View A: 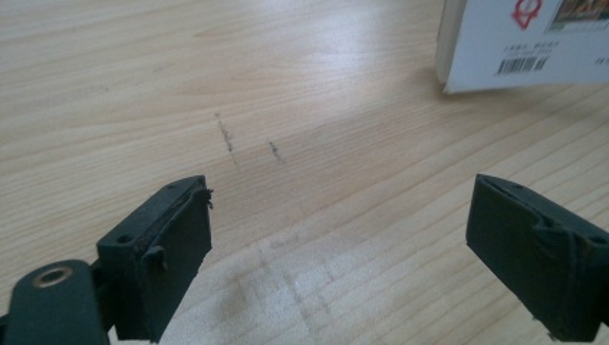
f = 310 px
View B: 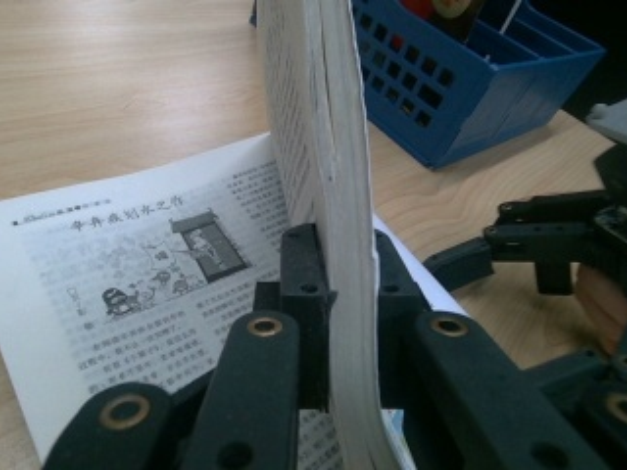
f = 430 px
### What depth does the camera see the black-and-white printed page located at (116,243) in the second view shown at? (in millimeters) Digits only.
205

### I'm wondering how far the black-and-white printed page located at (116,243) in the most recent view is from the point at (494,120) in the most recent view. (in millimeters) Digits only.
315

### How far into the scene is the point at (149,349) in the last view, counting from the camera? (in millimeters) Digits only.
174

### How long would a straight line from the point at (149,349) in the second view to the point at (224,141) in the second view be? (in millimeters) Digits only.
164

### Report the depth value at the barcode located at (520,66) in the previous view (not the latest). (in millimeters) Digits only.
173

